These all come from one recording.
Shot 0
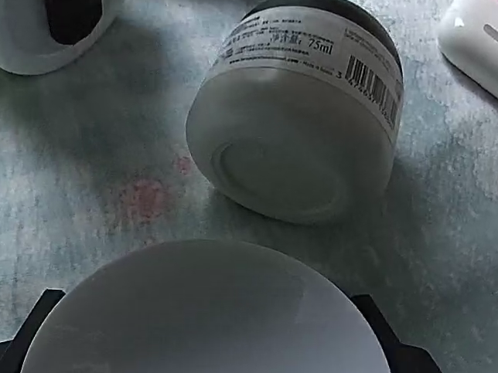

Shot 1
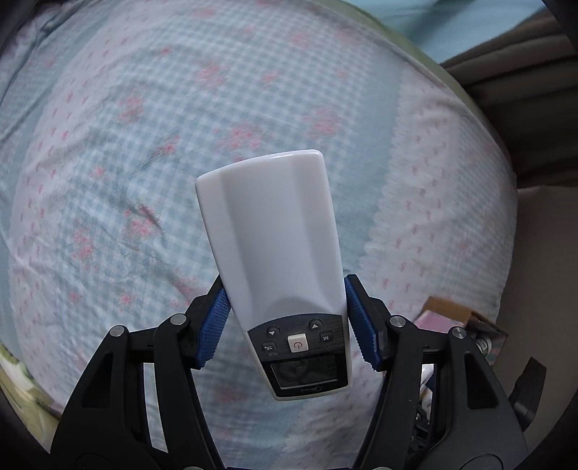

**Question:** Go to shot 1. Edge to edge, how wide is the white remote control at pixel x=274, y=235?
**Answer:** 0.053m.

